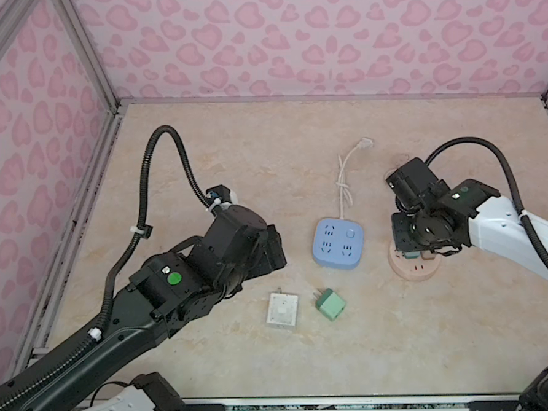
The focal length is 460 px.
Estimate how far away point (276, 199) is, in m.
1.038
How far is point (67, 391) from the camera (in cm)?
43.6
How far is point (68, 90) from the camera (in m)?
1.080
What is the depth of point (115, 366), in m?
0.473
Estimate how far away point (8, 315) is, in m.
0.871
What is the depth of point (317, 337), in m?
0.846
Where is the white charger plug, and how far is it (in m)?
(281, 306), 0.853 m
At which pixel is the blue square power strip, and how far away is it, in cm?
(340, 242), 93.5 cm
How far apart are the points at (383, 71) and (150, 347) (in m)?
0.889
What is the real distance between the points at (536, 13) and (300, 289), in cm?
82.2
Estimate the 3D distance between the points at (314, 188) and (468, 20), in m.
0.539
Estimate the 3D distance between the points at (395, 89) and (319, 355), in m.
0.712
